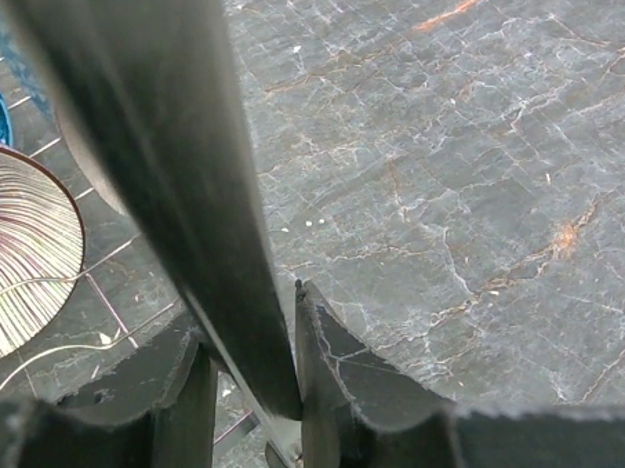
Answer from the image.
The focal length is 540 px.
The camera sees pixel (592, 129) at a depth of 32.7 cm.
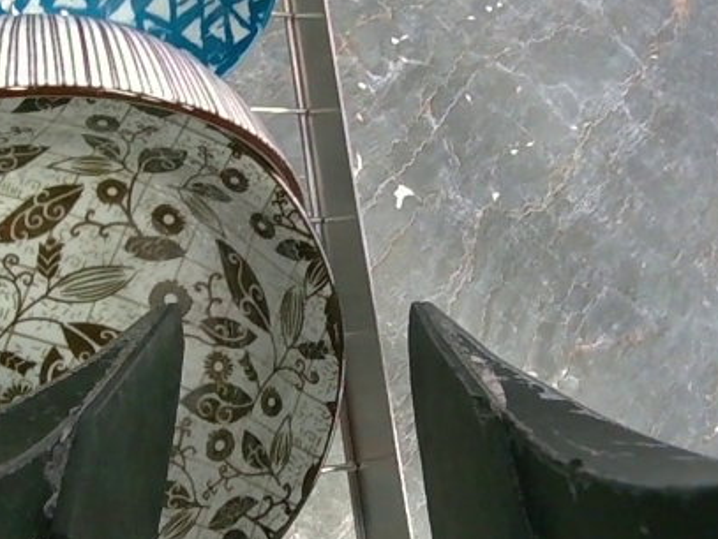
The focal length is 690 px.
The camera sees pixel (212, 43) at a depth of 19.7 cm.
